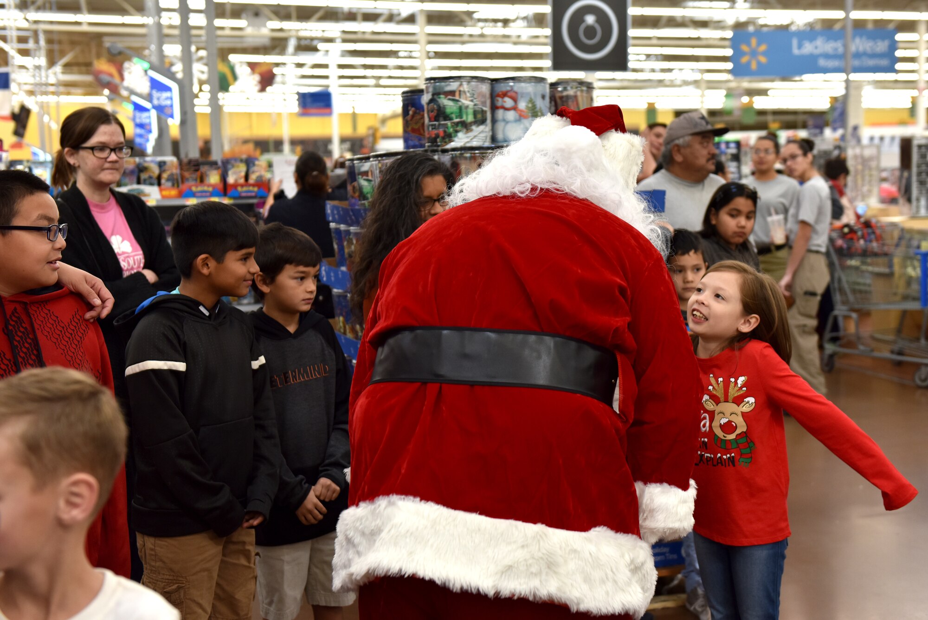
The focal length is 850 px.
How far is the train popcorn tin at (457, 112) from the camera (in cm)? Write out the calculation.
Edges: (457, 76), (457, 145)
True size ≈ 24.5 cm
Size in the image = 145 - 76 = 69 px
Distance from the camera = focal length × true size / size in the image = 850 × 24.5 / 69 = 301.8 cm
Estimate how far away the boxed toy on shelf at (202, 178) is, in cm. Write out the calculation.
Edges: (180, 188), (224, 188)
True size ≈ 27.0 cm
Size in the image = 224 - 180 = 44 px
Distance from the camera = focal length × true size / size in the image = 850 × 27.0 / 44 = 521.6 cm
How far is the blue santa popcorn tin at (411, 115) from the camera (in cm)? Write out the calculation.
Edges: (412, 88), (414, 148)
True size ≈ 22.8 cm
Size in the image = √((414 - 412)² + (148 - 88)²) = 60 px
Distance from the camera = focal length × true size / size in the image = 850 × 22.8 / 60 = 323.0 cm
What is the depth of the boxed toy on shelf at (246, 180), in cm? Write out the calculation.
Edges: (222, 173), (270, 173)
True size ≈ 30.2 cm
Size in the image = 270 - 222 = 48 px
Distance from the camera = focal length × true size / size in the image = 850 × 30.2 / 48 = 534.8 cm
